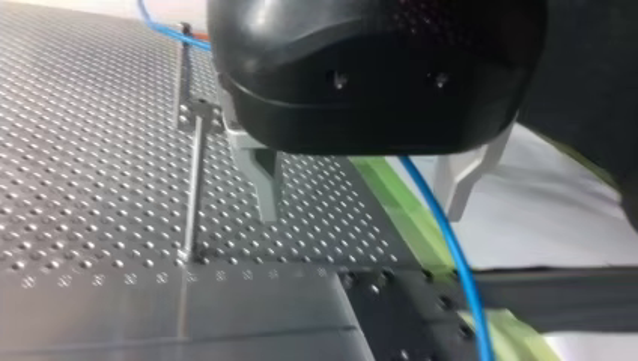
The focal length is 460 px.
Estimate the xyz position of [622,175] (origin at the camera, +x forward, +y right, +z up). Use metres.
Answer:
(0.706, 0.458, 0.030)

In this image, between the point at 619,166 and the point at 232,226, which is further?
the point at 619,166

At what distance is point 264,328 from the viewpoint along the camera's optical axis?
302 millimetres

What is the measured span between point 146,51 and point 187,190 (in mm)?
381

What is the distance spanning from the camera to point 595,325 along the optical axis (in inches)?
15.13

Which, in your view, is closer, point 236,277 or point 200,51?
point 236,277

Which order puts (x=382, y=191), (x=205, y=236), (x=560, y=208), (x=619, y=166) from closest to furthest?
(x=205, y=236), (x=382, y=191), (x=560, y=208), (x=619, y=166)

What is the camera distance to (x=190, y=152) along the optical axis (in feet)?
1.553

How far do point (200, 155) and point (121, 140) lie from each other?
0.666 ft

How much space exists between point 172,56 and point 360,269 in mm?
504

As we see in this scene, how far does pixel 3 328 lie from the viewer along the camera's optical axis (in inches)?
10.23

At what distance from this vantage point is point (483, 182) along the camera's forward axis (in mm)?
587

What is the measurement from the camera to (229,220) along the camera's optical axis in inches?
15.40

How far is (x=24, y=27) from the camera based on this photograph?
663 millimetres

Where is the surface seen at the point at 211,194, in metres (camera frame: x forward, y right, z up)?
(0.420, -0.103, 0.000)

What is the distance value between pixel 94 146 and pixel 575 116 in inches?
28.98

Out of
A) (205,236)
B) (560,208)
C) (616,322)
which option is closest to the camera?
(205,236)

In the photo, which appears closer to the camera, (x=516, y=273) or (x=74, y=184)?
(x=74, y=184)

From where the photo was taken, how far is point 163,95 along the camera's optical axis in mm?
576

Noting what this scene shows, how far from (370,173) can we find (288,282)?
0.218m

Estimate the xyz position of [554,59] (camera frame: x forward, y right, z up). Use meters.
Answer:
(0.783, 0.393, 0.231)

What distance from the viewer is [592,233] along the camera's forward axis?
21.01 inches

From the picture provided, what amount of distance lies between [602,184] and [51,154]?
71.2 centimetres
